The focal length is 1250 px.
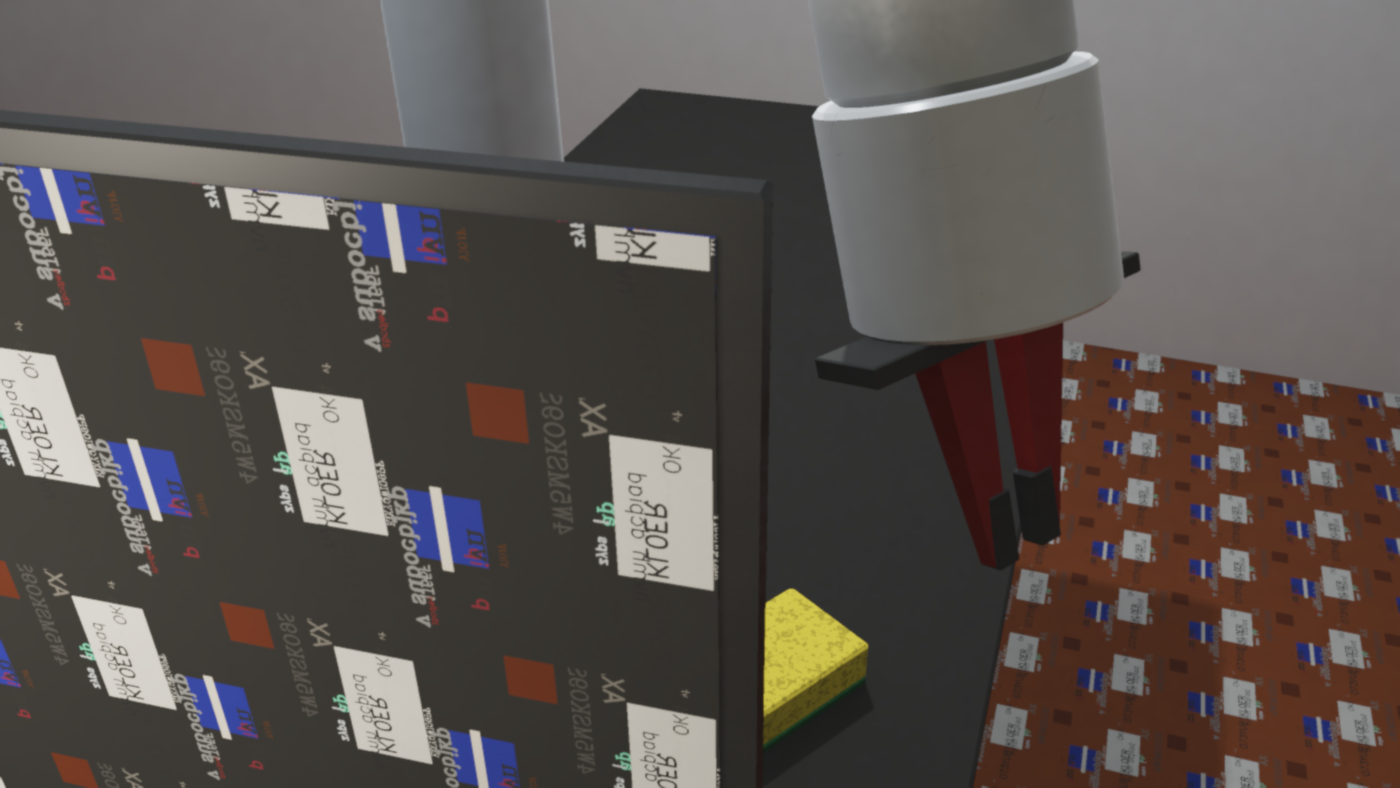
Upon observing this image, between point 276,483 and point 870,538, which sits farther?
point 870,538

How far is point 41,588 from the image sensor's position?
13.45 inches

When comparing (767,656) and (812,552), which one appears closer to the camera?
(767,656)

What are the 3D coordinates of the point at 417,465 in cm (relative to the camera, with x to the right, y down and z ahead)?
(-6.3, 1.6, 28.0)

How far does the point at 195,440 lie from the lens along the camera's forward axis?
0.295 meters

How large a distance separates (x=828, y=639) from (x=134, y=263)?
0.564 metres

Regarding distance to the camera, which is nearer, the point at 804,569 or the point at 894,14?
the point at 894,14

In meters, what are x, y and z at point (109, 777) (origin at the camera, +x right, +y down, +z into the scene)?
(-0.181, 0.118, 0.384)

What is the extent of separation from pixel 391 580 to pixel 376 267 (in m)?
0.086

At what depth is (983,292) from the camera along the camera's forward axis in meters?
0.307

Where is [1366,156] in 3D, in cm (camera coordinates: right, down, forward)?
(134.2, -47.8, 252.6)

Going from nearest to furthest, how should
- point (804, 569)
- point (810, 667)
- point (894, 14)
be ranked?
point (894, 14) → point (810, 667) → point (804, 569)

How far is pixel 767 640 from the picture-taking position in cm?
76.7

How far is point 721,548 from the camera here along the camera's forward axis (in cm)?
27.1

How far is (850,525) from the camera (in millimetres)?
912

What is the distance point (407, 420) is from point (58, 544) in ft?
0.404

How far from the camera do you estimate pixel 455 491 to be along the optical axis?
282 mm

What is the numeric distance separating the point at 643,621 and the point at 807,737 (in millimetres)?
488

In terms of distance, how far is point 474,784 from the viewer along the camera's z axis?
0.338 meters

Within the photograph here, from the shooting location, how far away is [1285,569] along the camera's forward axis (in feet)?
7.470

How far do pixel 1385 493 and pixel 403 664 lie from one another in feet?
8.439

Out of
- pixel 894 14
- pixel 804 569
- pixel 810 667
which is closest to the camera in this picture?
pixel 894 14

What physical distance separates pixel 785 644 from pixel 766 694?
0.043 m
